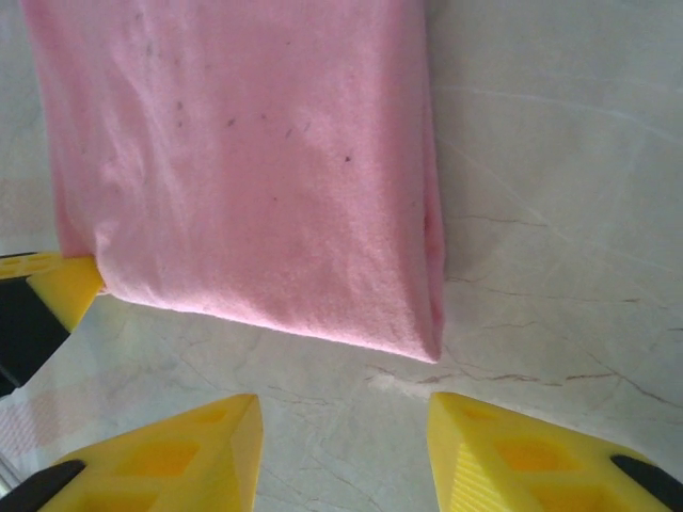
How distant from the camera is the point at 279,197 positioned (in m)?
0.13

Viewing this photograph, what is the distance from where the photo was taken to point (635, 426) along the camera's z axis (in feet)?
0.30

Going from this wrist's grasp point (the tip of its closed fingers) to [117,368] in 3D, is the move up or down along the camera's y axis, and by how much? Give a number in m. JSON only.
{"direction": "down", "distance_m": 0.035}

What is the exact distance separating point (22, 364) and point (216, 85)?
169 mm

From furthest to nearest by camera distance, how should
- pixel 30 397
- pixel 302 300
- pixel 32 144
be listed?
1. pixel 30 397
2. pixel 32 144
3. pixel 302 300

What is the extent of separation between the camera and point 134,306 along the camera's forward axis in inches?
9.13

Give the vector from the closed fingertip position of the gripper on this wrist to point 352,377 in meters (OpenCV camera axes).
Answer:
(0.004, 0.005, 0.048)

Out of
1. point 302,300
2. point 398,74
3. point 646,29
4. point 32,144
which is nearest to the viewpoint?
point 646,29

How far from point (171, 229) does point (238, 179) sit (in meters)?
0.05

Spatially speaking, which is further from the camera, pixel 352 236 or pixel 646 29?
pixel 352 236

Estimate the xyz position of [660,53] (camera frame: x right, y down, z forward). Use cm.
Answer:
(6.2, -3.9, 8.0)

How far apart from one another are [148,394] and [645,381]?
23.7 cm

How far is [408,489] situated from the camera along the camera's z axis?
135mm

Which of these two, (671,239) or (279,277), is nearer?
(671,239)

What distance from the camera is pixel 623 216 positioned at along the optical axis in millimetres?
88

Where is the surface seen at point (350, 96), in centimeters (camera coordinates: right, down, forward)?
(0.4, -4.2, 11.0)

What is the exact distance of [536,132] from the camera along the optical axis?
0.312 feet

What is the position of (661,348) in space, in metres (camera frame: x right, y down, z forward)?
(0.068, 0.019, 0.088)

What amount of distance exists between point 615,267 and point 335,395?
9.6 cm

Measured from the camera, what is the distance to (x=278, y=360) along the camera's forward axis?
0.539 ft

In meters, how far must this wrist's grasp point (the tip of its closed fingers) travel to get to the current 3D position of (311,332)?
0.04

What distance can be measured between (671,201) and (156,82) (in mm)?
171

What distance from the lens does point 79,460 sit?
0.06 metres

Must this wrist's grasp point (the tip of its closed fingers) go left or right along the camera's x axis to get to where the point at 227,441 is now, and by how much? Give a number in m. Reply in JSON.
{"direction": "left", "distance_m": 0.020}

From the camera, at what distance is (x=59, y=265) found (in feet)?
0.70

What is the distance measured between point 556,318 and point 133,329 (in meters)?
0.22

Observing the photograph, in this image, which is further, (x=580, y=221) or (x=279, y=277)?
(x=279, y=277)
